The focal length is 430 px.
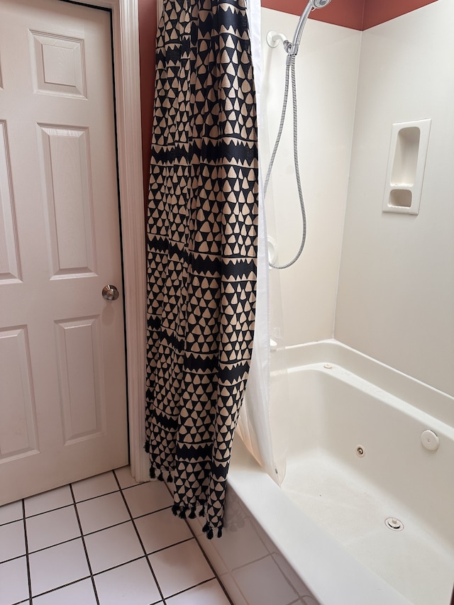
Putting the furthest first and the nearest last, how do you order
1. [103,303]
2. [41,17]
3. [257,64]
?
1. [103,303]
2. [41,17]
3. [257,64]

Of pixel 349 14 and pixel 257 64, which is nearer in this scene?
pixel 257 64

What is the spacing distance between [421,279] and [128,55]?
4.47 ft

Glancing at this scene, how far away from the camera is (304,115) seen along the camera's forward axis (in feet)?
6.03

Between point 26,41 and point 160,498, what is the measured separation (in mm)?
1796

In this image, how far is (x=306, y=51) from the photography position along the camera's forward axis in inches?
69.9

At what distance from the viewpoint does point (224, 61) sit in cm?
107

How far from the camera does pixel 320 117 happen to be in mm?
1877

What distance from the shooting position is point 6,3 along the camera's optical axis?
1.36 m

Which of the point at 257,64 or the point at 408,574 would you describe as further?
the point at 408,574

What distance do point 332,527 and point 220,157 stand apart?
1392 mm

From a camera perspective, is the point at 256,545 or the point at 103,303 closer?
the point at 256,545

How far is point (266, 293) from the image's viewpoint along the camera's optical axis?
4.20ft

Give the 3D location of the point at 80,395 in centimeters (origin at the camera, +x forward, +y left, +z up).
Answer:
(183, 62, -40)

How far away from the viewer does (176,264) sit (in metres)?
1.42

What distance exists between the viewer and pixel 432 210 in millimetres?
1629

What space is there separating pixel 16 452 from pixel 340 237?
1.72 meters

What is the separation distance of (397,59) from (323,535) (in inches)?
68.0

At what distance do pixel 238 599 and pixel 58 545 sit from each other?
2.30 ft

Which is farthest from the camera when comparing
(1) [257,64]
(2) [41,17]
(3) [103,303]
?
(3) [103,303]

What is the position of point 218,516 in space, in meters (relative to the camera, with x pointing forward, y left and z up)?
(1.33, 0.03, -0.67)

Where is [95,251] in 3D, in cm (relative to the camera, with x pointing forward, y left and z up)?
(170, 52, 20)

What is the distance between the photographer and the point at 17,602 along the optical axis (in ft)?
4.53
